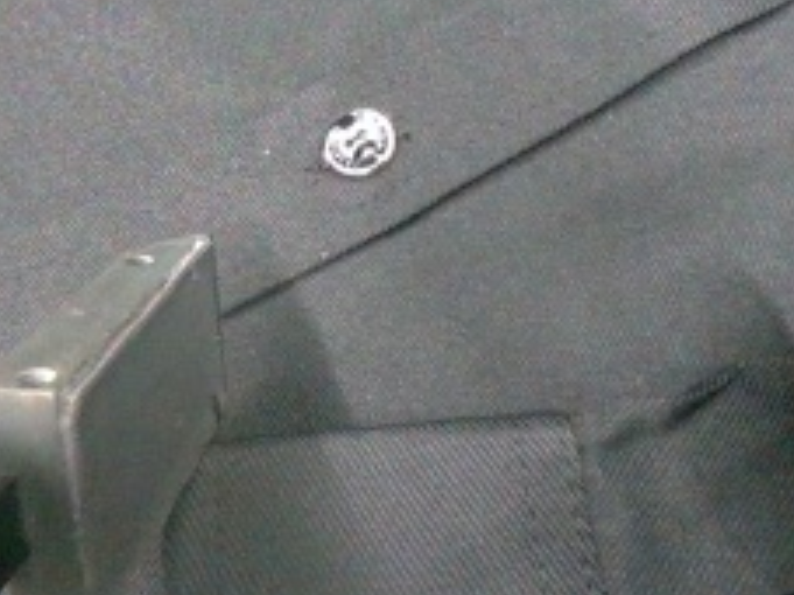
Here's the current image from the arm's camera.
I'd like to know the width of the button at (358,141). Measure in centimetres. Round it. 1 centimetre
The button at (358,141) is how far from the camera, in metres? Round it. 0.12 metres
